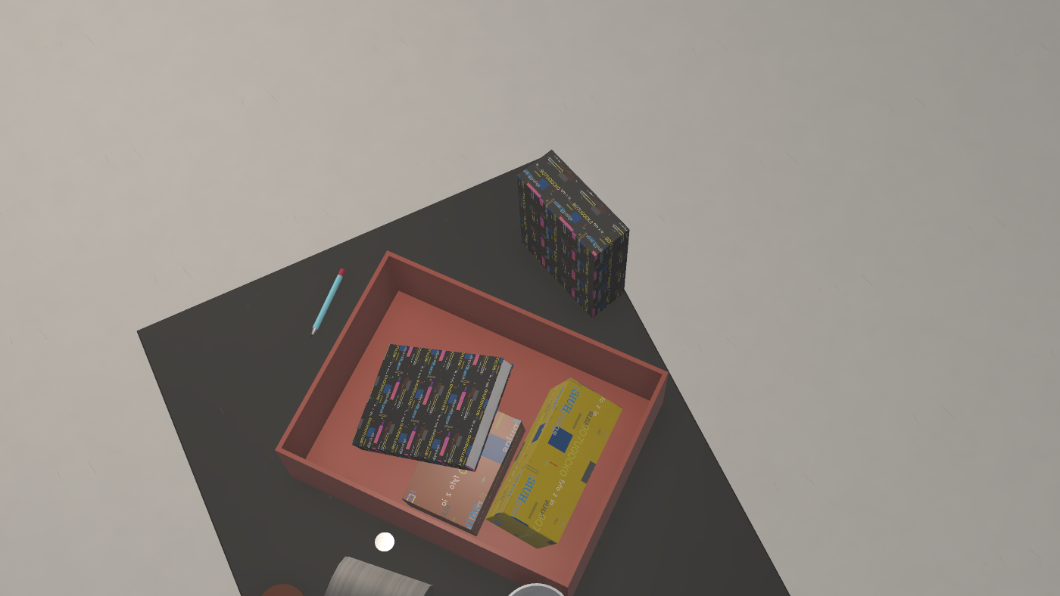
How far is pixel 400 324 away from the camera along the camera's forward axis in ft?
6.615

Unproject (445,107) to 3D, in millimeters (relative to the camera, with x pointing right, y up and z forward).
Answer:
(-184, 417, 3218)

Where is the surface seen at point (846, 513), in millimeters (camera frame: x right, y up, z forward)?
(610, -416, 2849)

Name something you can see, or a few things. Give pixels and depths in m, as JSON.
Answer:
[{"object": "book", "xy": [433, 405], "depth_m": 1.844}]

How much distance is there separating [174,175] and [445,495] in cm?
156.8

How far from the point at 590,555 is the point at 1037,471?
53.35 inches

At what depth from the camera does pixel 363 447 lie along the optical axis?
6.226ft

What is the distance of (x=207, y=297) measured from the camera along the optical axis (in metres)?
3.057

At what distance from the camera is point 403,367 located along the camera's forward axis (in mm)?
1908

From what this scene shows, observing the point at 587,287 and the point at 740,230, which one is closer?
the point at 587,287

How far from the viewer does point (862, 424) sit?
2.917m

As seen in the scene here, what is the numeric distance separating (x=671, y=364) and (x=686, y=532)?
43.04 inches

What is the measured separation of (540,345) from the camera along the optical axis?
1.968 metres

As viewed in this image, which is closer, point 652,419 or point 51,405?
point 652,419

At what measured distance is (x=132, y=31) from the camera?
10.867 feet

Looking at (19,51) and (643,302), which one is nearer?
(643,302)

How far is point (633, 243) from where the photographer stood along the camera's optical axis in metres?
3.081

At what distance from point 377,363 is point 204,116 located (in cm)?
141.5
